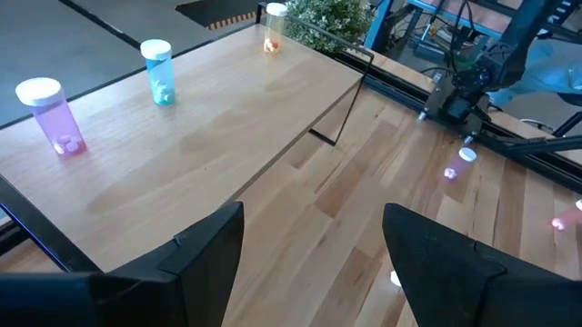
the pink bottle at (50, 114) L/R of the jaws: left
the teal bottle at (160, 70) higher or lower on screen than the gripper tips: higher
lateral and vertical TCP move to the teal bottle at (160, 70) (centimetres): 14 to the left and 5 up
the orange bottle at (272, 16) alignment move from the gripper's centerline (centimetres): 4 to the left and 11 up
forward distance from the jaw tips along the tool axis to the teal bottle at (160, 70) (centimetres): 20
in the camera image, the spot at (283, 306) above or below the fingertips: below
